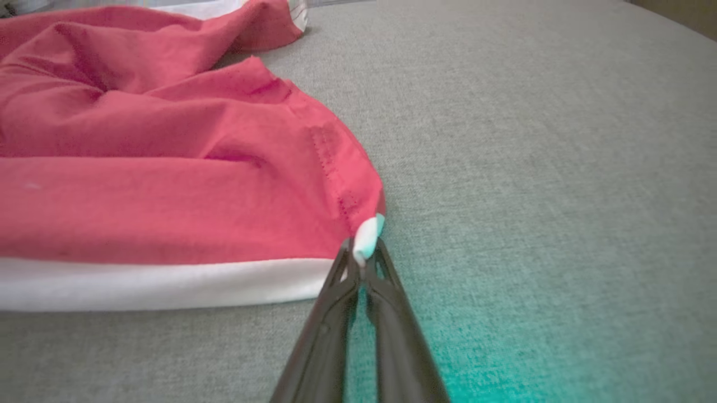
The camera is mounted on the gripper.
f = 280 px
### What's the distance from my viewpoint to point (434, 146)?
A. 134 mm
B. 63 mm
A

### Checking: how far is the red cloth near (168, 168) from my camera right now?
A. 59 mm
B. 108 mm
B

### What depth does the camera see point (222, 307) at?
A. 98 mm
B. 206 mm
A

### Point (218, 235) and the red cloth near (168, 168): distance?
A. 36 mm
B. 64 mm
A

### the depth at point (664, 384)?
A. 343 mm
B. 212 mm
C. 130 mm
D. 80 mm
D

